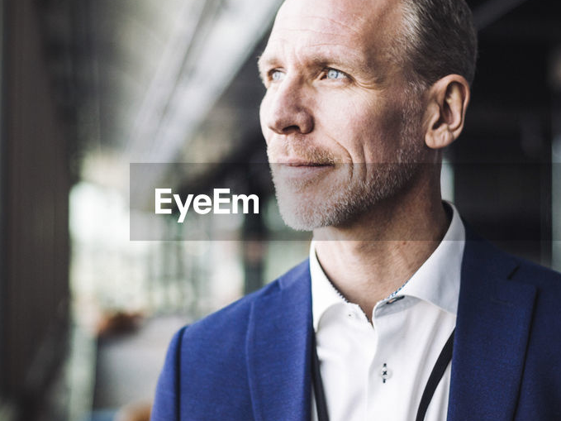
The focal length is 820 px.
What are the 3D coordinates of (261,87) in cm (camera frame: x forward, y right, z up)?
(115, -3, 17)

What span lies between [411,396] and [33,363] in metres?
6.50

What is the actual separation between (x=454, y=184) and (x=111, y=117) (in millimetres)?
1168

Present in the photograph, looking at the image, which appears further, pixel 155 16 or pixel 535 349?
pixel 155 16

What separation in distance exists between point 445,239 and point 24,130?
197 inches

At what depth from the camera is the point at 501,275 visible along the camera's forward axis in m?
1.19

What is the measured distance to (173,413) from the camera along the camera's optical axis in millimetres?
1215

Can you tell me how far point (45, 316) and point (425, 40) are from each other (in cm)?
798

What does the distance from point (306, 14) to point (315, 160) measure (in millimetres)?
198

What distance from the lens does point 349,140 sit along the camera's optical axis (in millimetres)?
1057

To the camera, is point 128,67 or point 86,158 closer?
point 86,158

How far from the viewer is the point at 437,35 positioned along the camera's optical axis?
43.4 inches

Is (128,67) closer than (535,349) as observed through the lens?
No

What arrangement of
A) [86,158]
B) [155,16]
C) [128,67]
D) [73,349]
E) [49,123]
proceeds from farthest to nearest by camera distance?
[49,123] → [73,349] → [155,16] → [128,67] → [86,158]

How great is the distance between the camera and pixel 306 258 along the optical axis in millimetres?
1213

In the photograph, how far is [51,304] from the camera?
9.05 meters

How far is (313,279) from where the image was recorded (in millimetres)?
1211

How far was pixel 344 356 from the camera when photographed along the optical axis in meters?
1.19

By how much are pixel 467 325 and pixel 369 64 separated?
15.3 inches

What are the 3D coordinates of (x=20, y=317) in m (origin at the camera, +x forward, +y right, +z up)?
(5.73, -1.82, -0.74)

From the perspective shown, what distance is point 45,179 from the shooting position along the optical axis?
23.8ft

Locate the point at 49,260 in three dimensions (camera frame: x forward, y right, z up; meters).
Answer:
(7.97, -2.24, -0.49)

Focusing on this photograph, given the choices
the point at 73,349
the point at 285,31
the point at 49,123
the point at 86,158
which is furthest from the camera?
the point at 49,123
